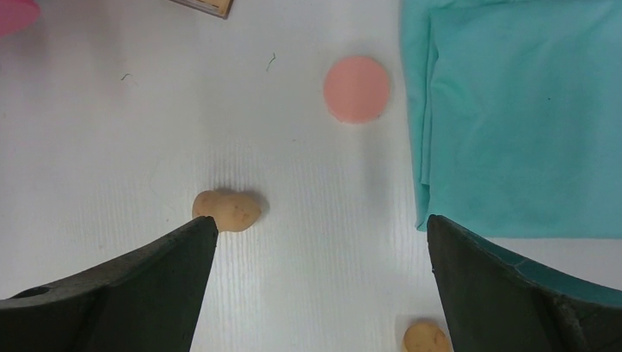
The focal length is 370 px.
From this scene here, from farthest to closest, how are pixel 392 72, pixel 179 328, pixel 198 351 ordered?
pixel 198 351
pixel 392 72
pixel 179 328

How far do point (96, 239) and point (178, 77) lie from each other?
16.9cm

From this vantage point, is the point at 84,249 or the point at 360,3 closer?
the point at 360,3

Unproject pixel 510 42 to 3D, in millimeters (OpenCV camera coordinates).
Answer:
(157, -105, 287)

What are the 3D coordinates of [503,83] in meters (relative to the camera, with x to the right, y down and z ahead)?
(0.154, -0.073, 0.291)

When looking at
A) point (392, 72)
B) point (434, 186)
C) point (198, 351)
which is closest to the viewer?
point (434, 186)

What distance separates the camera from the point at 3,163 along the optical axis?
14.12 inches

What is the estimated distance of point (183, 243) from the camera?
0.117 metres

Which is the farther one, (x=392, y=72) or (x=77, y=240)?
(x=77, y=240)

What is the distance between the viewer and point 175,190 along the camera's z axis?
34.1 cm

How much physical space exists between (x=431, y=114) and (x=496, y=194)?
0.083 m

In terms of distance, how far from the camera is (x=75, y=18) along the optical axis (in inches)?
13.66

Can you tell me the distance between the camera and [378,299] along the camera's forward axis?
32.4cm

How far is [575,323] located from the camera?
6.0cm

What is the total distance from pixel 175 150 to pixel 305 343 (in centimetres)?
21.1

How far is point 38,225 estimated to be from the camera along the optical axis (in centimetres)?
35.7

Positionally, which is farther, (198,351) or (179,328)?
(198,351)

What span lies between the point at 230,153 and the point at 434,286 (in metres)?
0.213

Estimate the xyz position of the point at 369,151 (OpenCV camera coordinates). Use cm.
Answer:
(5.1, -2.1, 32.2)

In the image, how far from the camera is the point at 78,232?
1.156 ft

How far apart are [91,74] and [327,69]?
217mm

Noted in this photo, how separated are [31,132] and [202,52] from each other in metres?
0.180

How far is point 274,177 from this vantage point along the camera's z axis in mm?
331
